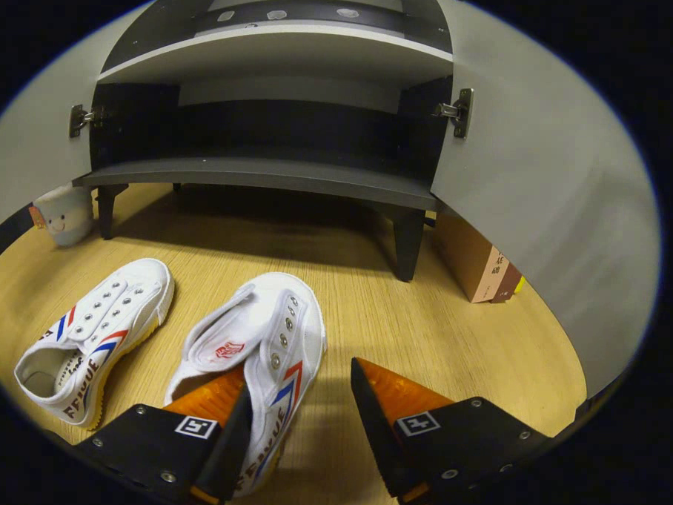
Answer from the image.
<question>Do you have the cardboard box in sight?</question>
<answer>yes</answer>
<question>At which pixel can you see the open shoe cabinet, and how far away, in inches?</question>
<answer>x=265, y=176, 8.1 inches</answer>
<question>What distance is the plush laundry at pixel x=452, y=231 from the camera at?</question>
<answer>The camera can't see the plush laundry from here.</answer>
